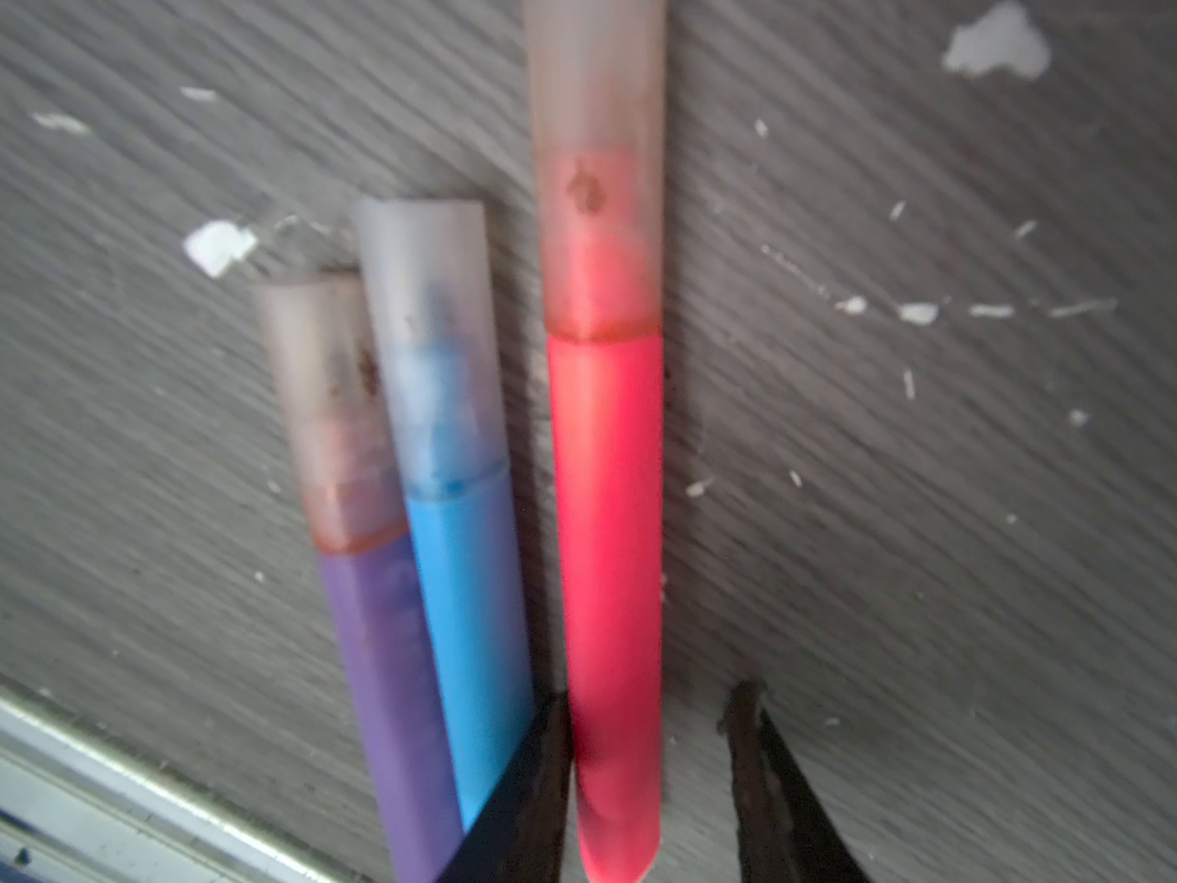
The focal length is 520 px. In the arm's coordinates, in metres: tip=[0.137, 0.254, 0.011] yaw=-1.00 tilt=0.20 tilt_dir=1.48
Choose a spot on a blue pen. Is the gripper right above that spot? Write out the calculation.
Blue pen: pixel (458, 554)
Spot straight below the gripper: (650, 718)
Error right in the picture ≈ -0.026 m
Error up in the picture ≈ 0.037 m
Picture right, in the arm's axes = (cos(yaw), sin(yaw)) = (cos(-1.00), sin(-1.00)) = (0.540, -0.841)
Picture up, in the arm's axes = (-sin(yaw), cos(yaw)) = (0.841, 0.540)
Move = error right × picture right + error up × picture up = -0.026 × (0.540, -0.841) + 0.037 × (0.841, 0.540) = (0.017, 0.042) m
Goal = tip + move = (0.137, 0.254) + (0.017, 0.042) = (0.154, 0.296) m
Distance to move = √(0.017² + 0.042²) = 0.045 m
Lined up (within 0.02 m)? 0.045 ≥ 0.02, so no
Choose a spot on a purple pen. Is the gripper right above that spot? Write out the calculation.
Purple pen: pixel (376, 636)
Spot straight below the gripper: (650, 718)
Error right in the picture ≈ -0.041 m
Error up in the picture ≈ 0.021 m
Picture right, in the arm's axes = (cos(yaw), sin(yaw)) = (cos(-1.00), sin(-1.00)) = (0.540, -0.841)
Picture up, in the arm's axes = (-sin(yaw), cos(yaw)) = (0.841, 0.540)
Move = error right × picture right + error up × picture up = -0.041 × (0.540, -0.841) + 0.021 × (0.841, 0.540) = (-0.004, 0.046) m
Goal = tip + move = (0.137, 0.254) + (-0.004, 0.046) = (0.133, 0.300) m
Distance to move = √((-0.004)² + 0.046²) = 0.046 m
Lined up (within 0.02 m)? 0.046 ≥ 0.02, so no
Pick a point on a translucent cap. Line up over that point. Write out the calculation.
Translucent cap: pixel (595, 150)
Spot straight below the gripper: (650, 718)
Error right in the picture ≈ -0.005 m
Error up in the picture ≈ 0.085 m
Picture right, in the arm's axes = (cos(yaw), sin(yaw)) = (cos(-1.00), sin(-1.00)) = (0.540, -0.841)
Picture up, in the arm's axes = (-sin(yaw), cos(yaw)) = (0.841, 0.540)
Move = error right × picture right + error up × picture up = -0.005 × (0.540, -0.841) + 0.085 × (0.841, 0.540) = (0.069, 0.050) m
Goal = tip + move = (0.137, 0.254) + (0.069, 0.050) = (0.206, 0.304) m
Distance to move = √(0.069² + 0.050²) = 0.085 m
Lined up before the move (within 0.02 m)? 0.085 ≥ 0.02, so no
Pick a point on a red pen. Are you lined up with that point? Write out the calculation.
Red pen: pixel (608, 515)
Spot straight below the gripper: (650, 718)
Error right in the picture ≈ -0.004 m
Error up in the picture ≈ 0.044 m
Picture right, in the arm's axes = (cos(yaw), sin(yaw)) = (cos(-1.00), sin(-1.00)) = (0.540, -0.841)
Picture up, in the arm's axes = (-sin(yaw), cos(yaw)) = (0.841, 0.540)
Move = error right × picture right + error up × picture up = -0.004 × (0.540, -0.841) + 0.044 × (0.841, 0.540) = (0.035, 0.027) m
Goal = tip + move = (0.137, 0.254) + (0.035, 0.027) = (0.172, 0.281) m
Distance to move = √(0.035² + 0.027²) = 0.044 m
Lined up (within 0.02 m)? 0.044 ≥ 0.02, so no
